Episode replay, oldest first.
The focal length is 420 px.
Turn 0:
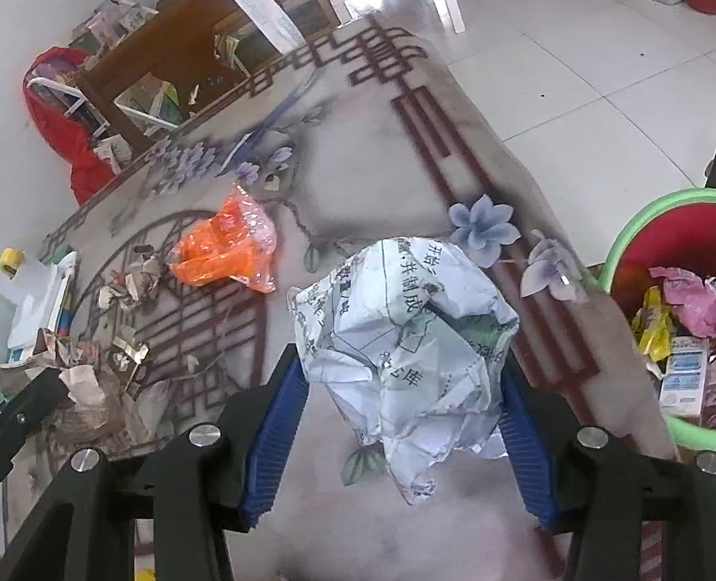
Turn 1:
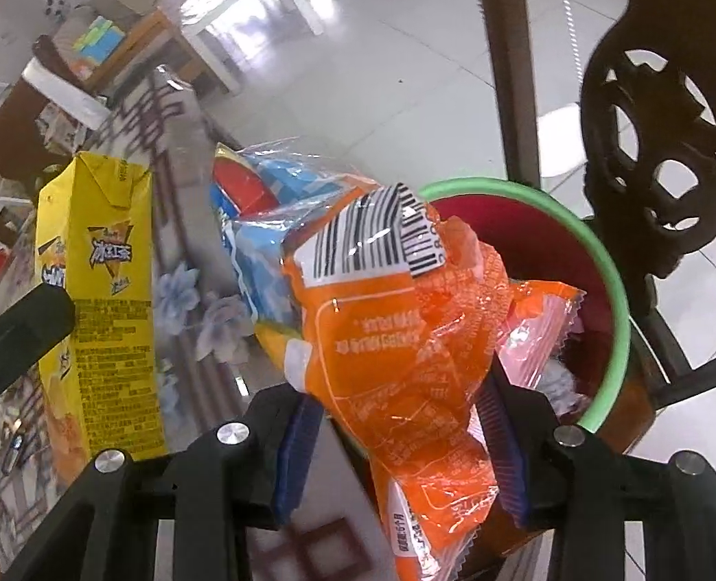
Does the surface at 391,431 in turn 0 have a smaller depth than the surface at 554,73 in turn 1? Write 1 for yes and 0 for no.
1
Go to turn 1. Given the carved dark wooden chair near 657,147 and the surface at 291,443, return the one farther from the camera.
the carved dark wooden chair near 657,147
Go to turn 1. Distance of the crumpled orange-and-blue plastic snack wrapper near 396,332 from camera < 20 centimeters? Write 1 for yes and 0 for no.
1
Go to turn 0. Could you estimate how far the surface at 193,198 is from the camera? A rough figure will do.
51 centimeters
